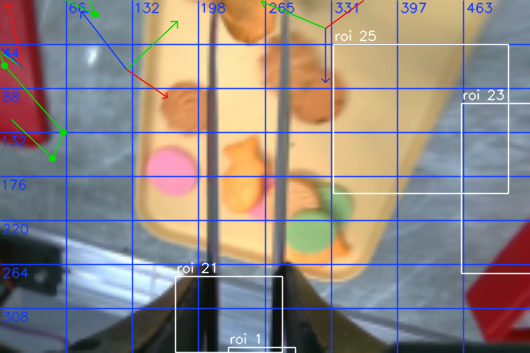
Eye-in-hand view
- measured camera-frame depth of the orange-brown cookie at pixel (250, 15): 0.194 m
